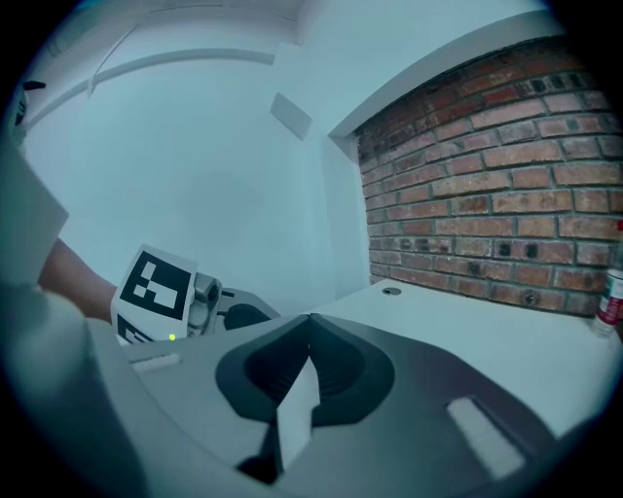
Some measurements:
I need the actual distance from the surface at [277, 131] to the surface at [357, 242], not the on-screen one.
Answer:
641 mm.
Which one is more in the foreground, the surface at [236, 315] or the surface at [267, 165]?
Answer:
The surface at [236, 315].
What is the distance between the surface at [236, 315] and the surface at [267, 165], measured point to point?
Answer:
619 mm.
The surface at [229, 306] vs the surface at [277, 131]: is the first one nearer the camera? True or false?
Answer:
True.
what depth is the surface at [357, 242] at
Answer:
619 mm.
